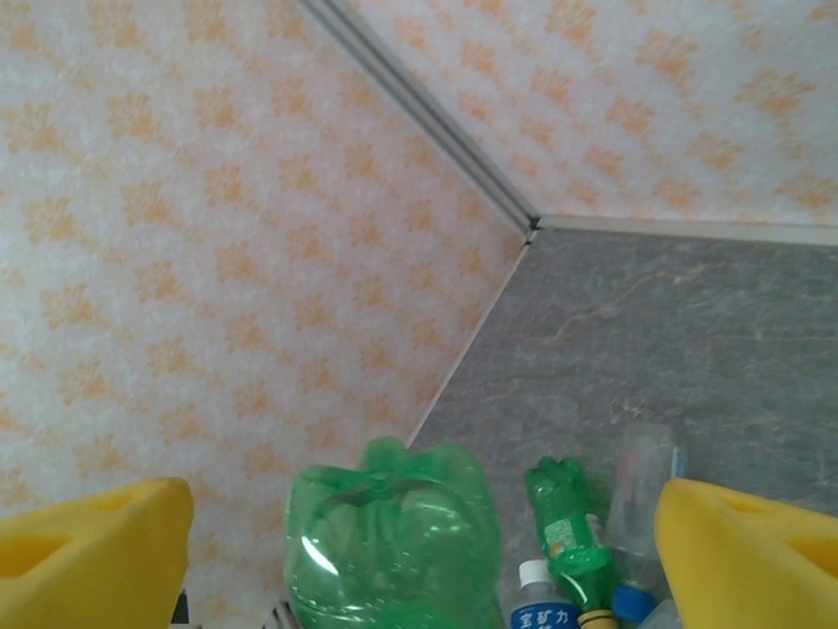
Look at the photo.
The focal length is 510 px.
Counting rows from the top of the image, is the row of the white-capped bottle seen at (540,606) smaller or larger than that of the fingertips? Larger
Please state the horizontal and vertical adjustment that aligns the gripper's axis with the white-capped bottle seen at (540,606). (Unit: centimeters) 10.0 cm to the right and 35.1 cm down
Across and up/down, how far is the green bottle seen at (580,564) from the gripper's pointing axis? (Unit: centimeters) 13.6 cm to the right and 32.0 cm down
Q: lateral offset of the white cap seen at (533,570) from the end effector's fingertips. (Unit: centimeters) 10.2 cm to the right
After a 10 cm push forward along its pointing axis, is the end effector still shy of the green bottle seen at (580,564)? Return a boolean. True
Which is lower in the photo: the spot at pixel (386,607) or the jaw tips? The spot at pixel (386,607)
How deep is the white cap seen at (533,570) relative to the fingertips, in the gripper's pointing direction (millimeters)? 254 mm
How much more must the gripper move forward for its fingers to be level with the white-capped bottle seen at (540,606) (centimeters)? 21.5 cm
